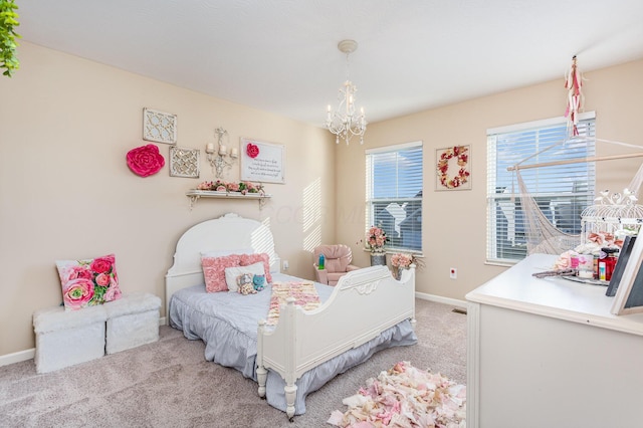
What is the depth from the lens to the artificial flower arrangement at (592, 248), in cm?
143.7
